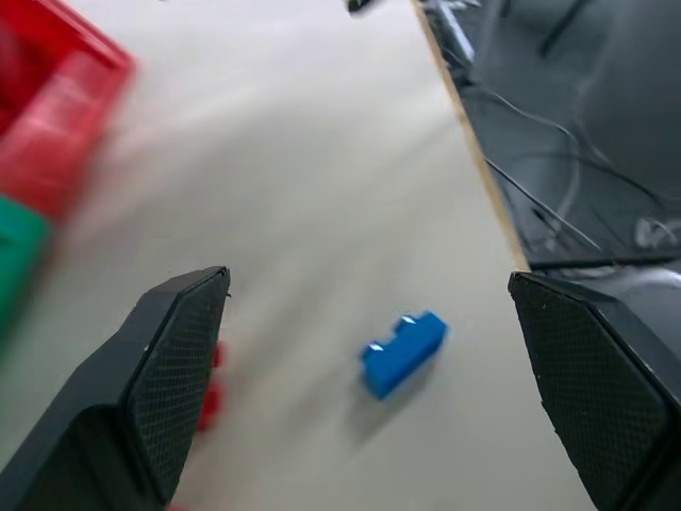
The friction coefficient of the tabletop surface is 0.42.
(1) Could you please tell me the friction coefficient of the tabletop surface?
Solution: It is 0.42.
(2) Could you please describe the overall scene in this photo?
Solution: A gripper with two dark, textured fingers is held over a pale tabletop, with a small blue toy brick lying between them. Red and green objects are partly visible on the left, and another red item is partly hidden behind the left finger. Beyond the table's edge, there are cables on a grey floor.
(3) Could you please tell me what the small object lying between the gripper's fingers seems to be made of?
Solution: It looks like plastic.
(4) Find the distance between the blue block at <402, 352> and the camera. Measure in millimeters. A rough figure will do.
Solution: 152mm.
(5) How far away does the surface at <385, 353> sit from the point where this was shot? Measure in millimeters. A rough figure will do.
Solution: It's about 153mm away.
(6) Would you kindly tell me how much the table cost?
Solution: I can't tell its price from the photo.
